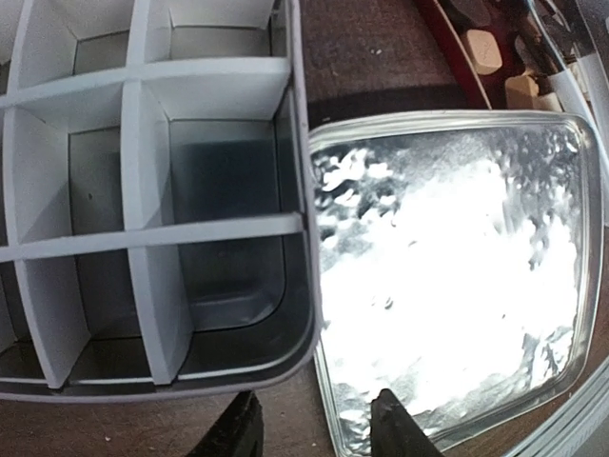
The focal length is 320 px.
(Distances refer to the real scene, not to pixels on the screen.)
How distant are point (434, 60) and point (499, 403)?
0.706 ft

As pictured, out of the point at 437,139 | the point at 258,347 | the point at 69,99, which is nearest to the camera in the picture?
the point at 69,99

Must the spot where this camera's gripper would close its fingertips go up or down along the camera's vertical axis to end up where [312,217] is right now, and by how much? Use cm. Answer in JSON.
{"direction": "up", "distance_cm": 5.8}

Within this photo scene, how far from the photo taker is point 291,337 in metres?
0.102

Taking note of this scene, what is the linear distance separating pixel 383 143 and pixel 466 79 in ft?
0.239

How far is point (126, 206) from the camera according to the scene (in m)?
0.075

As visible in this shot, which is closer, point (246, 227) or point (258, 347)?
point (246, 227)

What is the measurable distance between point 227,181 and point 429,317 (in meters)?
0.115

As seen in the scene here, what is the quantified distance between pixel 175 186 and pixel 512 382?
8.80 inches

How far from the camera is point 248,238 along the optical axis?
0.133m

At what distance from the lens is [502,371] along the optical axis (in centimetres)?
16.4

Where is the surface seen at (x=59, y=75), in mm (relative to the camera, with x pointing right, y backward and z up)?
(-109, -96, 70)

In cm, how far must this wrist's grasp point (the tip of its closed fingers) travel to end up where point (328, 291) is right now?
5.5

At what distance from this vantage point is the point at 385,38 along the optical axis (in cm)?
14.3

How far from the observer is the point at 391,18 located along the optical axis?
143mm

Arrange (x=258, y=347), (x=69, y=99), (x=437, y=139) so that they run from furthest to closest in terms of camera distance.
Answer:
(x=437, y=139), (x=258, y=347), (x=69, y=99)

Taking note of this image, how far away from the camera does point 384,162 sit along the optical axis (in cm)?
13.1

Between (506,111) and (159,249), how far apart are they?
0.527 ft

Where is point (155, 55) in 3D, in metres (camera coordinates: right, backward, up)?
(-0.051, -0.085, 0.060)

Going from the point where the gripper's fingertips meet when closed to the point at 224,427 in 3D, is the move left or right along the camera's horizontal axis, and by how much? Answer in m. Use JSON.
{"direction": "left", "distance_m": 0.023}

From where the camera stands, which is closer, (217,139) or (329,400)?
(217,139)

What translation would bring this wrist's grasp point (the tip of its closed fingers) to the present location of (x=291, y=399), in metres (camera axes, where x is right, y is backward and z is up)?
(-0.011, -0.052, -0.027)

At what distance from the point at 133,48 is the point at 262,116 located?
61mm

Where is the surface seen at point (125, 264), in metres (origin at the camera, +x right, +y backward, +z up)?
(-0.080, -0.120, -0.011)

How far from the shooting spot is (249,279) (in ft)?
0.440

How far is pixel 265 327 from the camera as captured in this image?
127 millimetres
